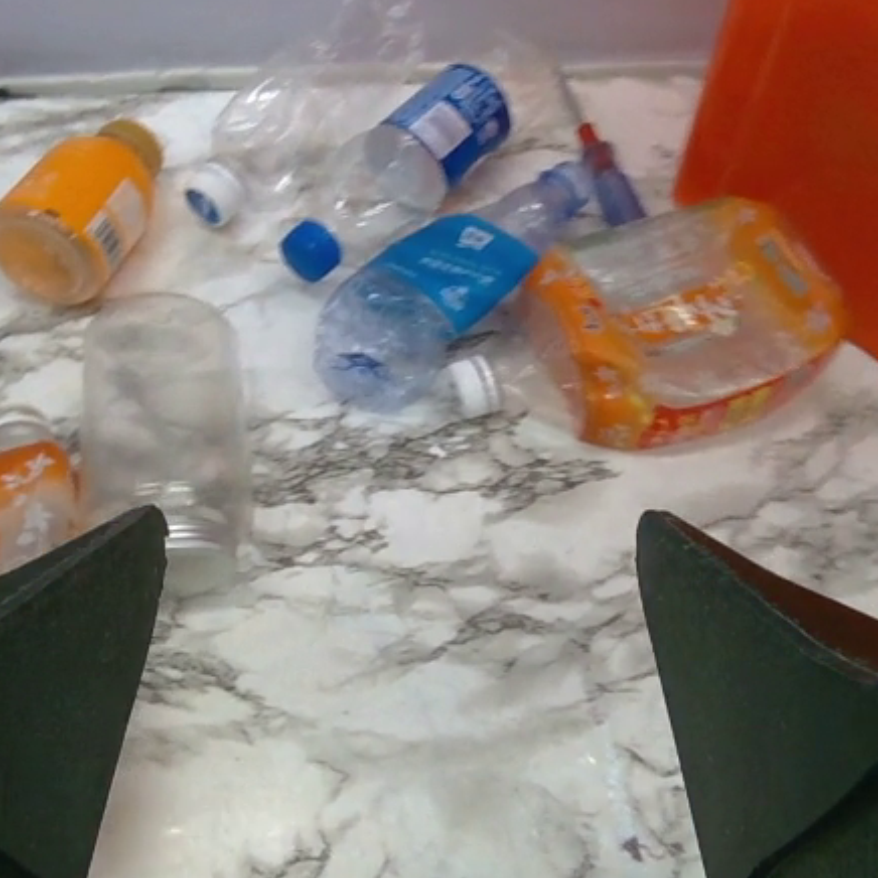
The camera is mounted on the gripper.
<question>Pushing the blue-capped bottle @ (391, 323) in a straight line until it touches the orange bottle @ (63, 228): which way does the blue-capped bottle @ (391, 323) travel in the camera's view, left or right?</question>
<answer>left</answer>
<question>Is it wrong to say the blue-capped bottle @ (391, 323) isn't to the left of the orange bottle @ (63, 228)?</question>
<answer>no</answer>
